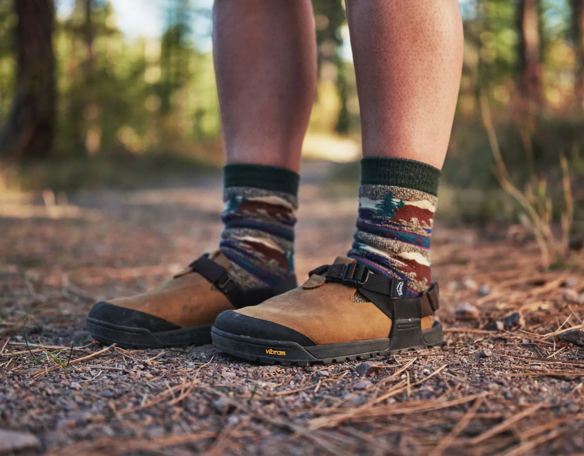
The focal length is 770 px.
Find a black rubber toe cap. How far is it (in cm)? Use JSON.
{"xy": [258, 329], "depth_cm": 81.2}
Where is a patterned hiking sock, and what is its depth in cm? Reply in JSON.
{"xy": [396, 219], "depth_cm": 86.6}
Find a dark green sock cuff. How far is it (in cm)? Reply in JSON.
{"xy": [400, 174], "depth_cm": 85.2}
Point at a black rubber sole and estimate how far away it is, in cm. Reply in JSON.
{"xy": [321, 352], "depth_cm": 81.8}
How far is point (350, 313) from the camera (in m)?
0.846
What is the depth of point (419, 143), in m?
0.853
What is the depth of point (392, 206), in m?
0.865
